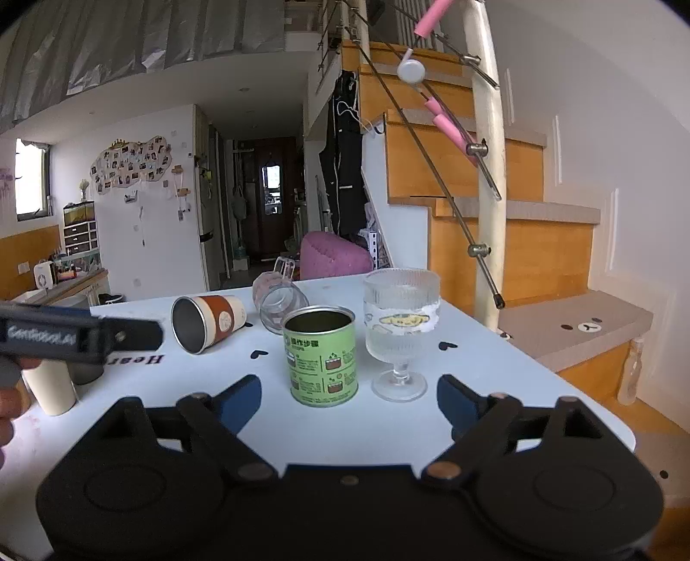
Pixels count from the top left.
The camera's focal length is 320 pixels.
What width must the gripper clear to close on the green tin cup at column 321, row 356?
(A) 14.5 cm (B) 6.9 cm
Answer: B
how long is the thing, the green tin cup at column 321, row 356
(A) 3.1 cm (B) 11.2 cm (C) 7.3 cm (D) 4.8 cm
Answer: B
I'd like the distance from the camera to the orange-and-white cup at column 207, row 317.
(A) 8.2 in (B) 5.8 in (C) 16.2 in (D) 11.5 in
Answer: C
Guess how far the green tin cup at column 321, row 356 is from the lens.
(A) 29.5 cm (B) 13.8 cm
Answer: A
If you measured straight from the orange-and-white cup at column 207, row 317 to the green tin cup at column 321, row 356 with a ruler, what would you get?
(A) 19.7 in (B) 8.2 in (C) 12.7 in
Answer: B
